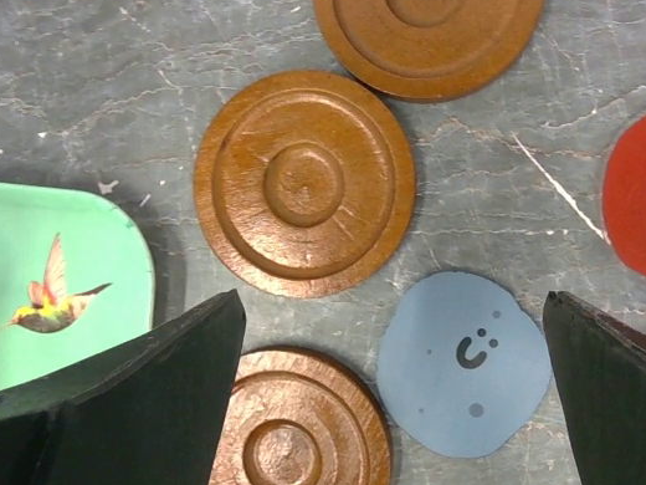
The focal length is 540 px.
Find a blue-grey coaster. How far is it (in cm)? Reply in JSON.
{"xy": [464, 357], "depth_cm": 25.9}
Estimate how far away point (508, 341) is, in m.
0.26
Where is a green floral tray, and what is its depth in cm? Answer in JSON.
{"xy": [18, 271], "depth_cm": 28.2}
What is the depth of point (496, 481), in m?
0.26
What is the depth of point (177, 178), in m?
0.28
